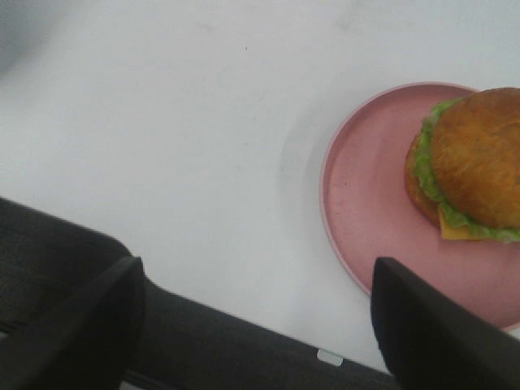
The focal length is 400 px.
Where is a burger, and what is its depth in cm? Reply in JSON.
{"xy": [463, 158], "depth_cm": 26.4}
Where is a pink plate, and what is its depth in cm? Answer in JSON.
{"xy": [370, 217], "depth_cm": 33.3}
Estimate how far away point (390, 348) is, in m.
0.109
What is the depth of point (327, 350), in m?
0.305
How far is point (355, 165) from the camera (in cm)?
34.7
